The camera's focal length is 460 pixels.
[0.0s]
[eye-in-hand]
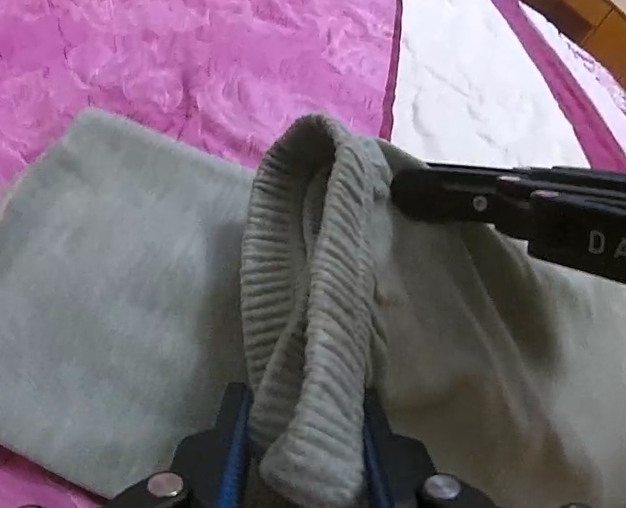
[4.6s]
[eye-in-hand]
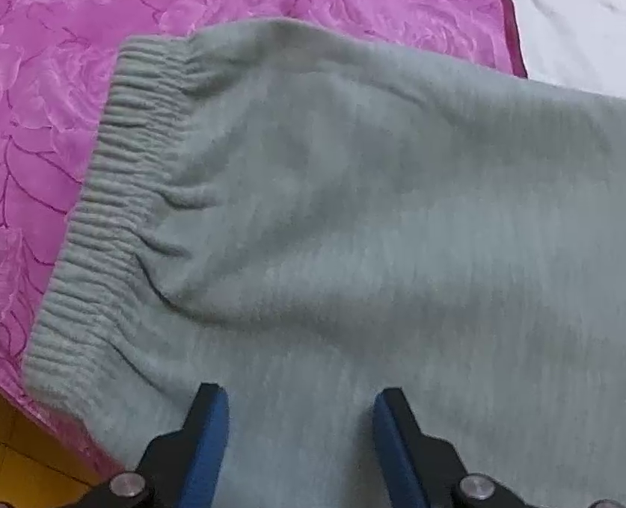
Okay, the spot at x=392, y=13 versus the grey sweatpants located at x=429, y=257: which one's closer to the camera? the grey sweatpants located at x=429, y=257
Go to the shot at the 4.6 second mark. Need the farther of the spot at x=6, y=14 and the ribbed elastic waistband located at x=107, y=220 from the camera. the spot at x=6, y=14
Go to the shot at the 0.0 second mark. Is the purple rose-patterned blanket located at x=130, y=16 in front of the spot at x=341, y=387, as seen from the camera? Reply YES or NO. NO
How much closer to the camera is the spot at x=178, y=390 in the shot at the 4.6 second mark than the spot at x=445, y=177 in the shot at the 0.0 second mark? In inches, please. 1.6 in
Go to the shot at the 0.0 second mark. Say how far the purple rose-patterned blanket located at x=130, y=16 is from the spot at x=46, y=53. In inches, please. 3.1 in
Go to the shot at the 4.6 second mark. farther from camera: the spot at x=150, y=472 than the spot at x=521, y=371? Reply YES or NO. NO
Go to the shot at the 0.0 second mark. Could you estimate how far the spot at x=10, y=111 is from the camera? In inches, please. 7.0 in
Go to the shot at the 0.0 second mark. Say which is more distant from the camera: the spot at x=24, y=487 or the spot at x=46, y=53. the spot at x=46, y=53
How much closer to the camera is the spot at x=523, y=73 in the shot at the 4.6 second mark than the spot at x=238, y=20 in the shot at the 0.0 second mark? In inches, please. 4.9 in
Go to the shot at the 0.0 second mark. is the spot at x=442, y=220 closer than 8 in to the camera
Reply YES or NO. YES
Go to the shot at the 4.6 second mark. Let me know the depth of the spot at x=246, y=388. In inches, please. 4.8 in
